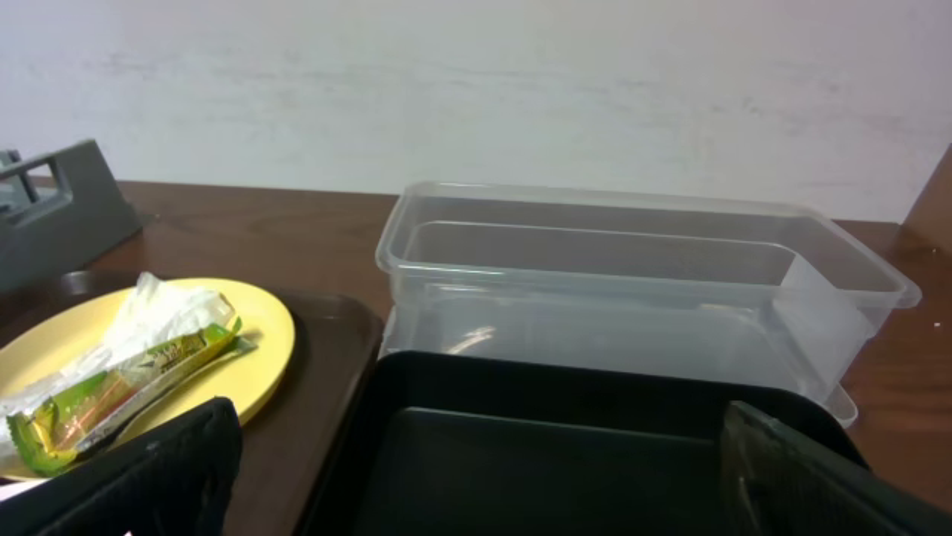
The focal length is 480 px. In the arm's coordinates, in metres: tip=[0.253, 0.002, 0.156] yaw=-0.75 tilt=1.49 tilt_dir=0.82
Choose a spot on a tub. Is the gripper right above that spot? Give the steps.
Tub: pixel (625, 283)
Spot straight below the gripper: below the image
Gap right in the image ~ 0.091 m
Gap up in the image ~ 0.182 m
Image right, in the arm's axes = (cos(yaw), sin(yaw)) = (cos(-0.75), sin(-0.75)) = (0.732, -0.682)
Image up, in the arm's axes = (-sin(yaw), cos(yaw)) = (0.682, 0.732)
Move = gap right * image right + gap up * image up = 0.091 * (0.732, -0.682) + 0.182 * (0.682, 0.732) = (0.191, 0.071) m
Goal = tip + move = (0.253, 0.002) + (0.191, 0.071) = (0.444, 0.073) m
Distance to move = sqrt(0.191**2 + 0.071**2) = 0.204 m
Lined up (within 0.02 m)? 0.204 >= 0.02, so no
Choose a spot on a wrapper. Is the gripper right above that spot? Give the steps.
Wrapper: pixel (121, 378)
Spot straight below the gripper: below the image
Gap right in the image ~ -0.208 m
Gap up in the image ~ 0.149 m
Image right, in the arm's axes = (cos(yaw), sin(yaw)) = (cos(-0.75), sin(-0.75)) = (0.732, -0.682)
Image up, in the arm's axes = (-sin(yaw), cos(yaw)) = (0.682, 0.732)
Move = gap right * image right + gap up * image up = -0.208 * (0.732, -0.682) + 0.149 * (0.682, 0.732) = (-0.051, 0.251) m
Goal = tip + move = (0.253, 0.002) + (-0.051, 0.251) = (0.202, 0.253) m
Distance to move = sqrt((-0.051)**2 + 0.251**2) = 0.256 m
Lined up (within 0.02 m)? 0.256 >= 0.02, so no
